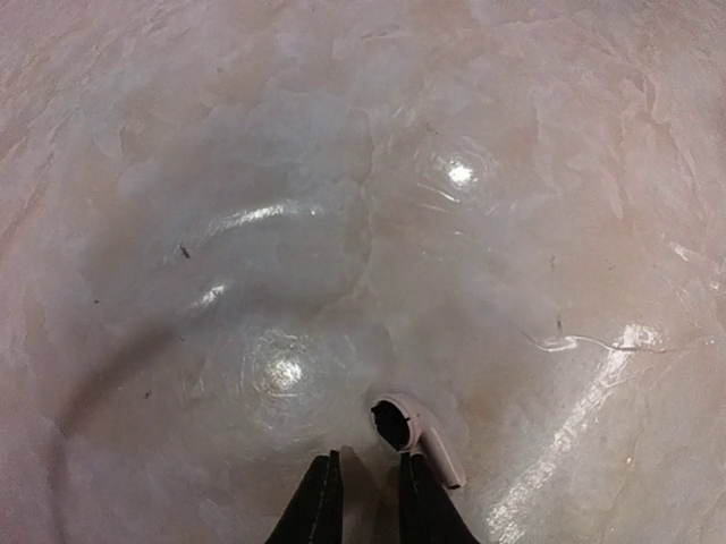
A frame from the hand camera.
depth of the surface at (445,414) - 101 mm.
lens-to-tiny pale earbud located at (425,435) distance - 100 mm.
farther object (the surface at (244,295) | the surface at (621,24)) - The surface at (621,24).
3D dist the tiny pale earbud located at (425,435) to the surface at (229,258) - 75 mm.
Euclidean distance the surface at (225,75) to the surface at (621,24) - 184 mm.
